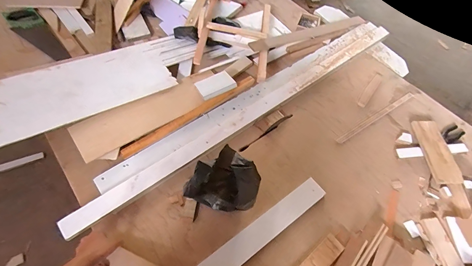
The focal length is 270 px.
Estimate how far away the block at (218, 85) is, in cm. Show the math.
Edges: (199, 92), (232, 78)
Actual size: about 12.8 cm
Size in the image = sqrt((232 - 199)^2 + (92 - 78)^2) = 36 px
Depth = focal length * actual size / size in the image = 270 * 12.8 / 36 = 96.0 cm
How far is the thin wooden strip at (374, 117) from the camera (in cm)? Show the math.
Edges: (337, 142), (411, 93)
Actual size: about 32.4 cm
Size in the image = sqrt((411 - 337)^2 + (142 - 93)^2) = 89 px
Depth = focal length * actual size / size in the image = 270 * 32.4 / 89 = 98.3 cm
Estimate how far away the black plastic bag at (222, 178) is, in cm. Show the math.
Edges: (195, 166), (257, 192)
Actual size: about 17.3 cm
Size in the image = sqrt((257 - 195)^2 + (192 - 166)^2) = 67 px
Depth = focal length * actual size / size in the image = 270 * 17.3 / 67 = 69.7 cm
